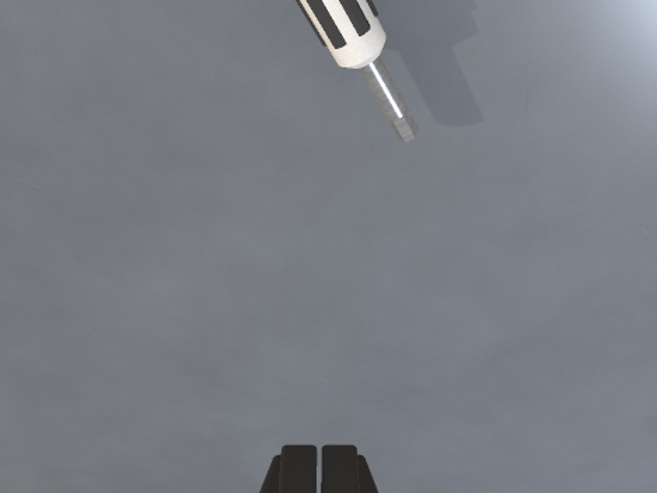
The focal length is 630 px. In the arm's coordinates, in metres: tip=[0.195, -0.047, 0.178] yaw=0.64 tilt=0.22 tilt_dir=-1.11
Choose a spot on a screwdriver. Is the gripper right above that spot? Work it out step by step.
Screwdriver: at (360, 49)
Going straight down, the gripper lands at: (339, 53)
Offset right in the picture ≈ 0.006 m
Offset up in the picture ≈ 0.002 m
Picture right, in the arm's axes = (cos(yaw), sin(yaw)) = (cos(0.64), sin(0.64)) = (0.802, 0.597)
Picture up, in the arm's axes = (-sin(yaw), cos(yaw)) = (-0.597, 0.802)
Move = offset right × picture right + offset up × picture up = 0.006 × (0.802, 0.597) + 0.002 × (-0.597, 0.802) = (0.004, 0.005) m
New position = tip + move = (0.195, -0.047) + (0.004, 0.005) = (0.199, -0.042) m
Distance to move = √(0.004² + 0.005²) = 0.006 m
Lined up (within 0.02 m)? 0.006 < 0.02, so yes
